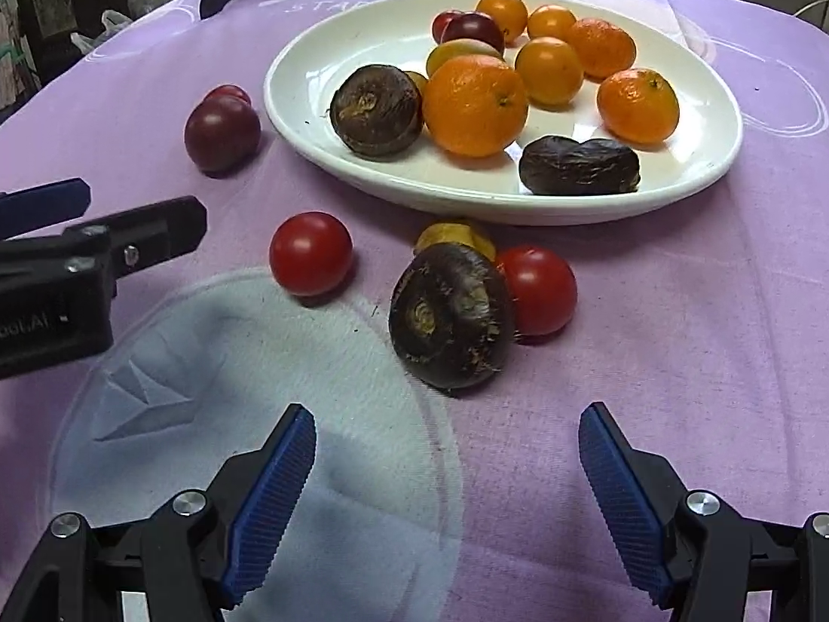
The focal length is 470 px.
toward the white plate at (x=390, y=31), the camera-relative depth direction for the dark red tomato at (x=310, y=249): farther
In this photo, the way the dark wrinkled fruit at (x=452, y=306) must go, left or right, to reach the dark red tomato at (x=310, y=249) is left.
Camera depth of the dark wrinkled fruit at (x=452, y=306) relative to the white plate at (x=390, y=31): closer.
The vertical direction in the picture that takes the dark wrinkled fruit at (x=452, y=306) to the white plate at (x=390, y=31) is up.
